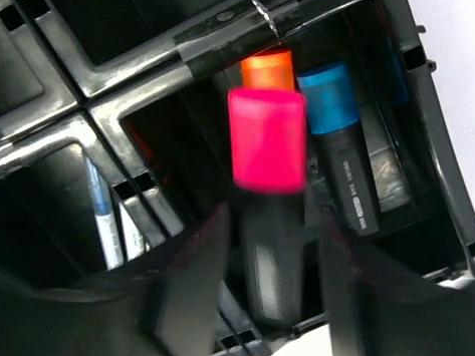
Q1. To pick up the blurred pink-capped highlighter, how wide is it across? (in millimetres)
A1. I'd say 27 millimeters.

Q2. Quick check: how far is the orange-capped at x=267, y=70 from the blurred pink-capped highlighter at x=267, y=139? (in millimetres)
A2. roughly 45 millimeters

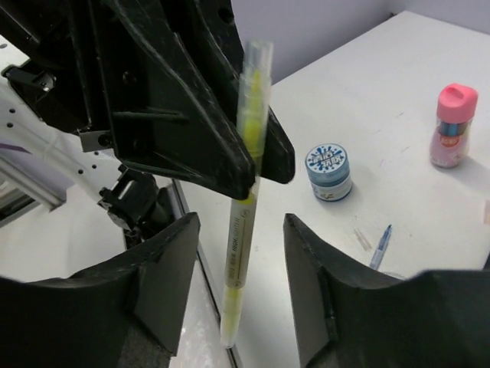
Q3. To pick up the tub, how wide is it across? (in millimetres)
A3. I'd say 60 millimeters.

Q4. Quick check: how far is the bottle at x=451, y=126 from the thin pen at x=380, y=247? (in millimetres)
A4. roughly 183 millimeters

